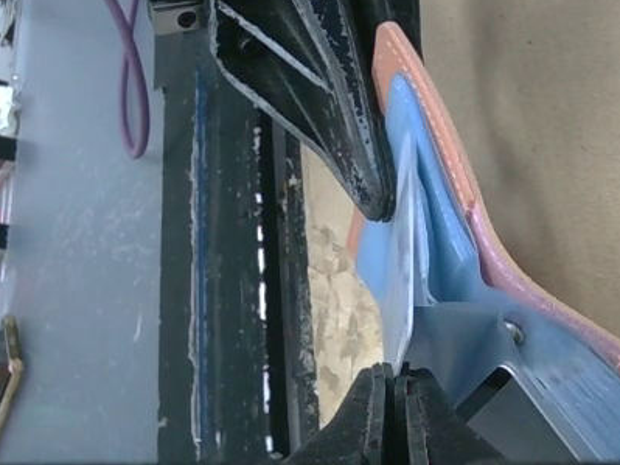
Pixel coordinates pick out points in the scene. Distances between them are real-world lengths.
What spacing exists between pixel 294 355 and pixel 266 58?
0.159 metres

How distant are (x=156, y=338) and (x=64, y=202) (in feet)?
0.865

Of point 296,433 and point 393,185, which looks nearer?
point 393,185

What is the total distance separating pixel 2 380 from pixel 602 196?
2.014 ft

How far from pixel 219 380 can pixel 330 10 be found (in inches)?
9.55

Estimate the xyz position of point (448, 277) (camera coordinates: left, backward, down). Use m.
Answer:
(-0.030, -0.141, 0.010)

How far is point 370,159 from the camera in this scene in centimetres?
17.4

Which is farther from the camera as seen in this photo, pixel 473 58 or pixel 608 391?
pixel 473 58

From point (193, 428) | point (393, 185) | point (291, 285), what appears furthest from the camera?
point (193, 428)

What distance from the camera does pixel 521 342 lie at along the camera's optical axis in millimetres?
127

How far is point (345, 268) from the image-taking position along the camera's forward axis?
0.301 meters

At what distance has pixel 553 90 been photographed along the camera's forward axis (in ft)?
0.721

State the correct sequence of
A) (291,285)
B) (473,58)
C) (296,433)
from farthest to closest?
1. (291,285)
2. (296,433)
3. (473,58)

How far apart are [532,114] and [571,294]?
0.065m

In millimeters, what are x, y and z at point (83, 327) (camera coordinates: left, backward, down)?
(171, -543, 72)

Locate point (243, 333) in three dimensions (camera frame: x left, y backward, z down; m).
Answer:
(0.033, -0.356, 0.052)

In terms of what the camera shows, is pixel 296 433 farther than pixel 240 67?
Yes

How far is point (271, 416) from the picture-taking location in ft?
1.066

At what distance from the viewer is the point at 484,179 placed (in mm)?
240

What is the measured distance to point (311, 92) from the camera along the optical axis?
19.7 centimetres

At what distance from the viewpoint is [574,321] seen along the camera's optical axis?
0.119 m

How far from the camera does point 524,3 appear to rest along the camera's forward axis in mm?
237

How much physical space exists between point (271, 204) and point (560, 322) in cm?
25.4
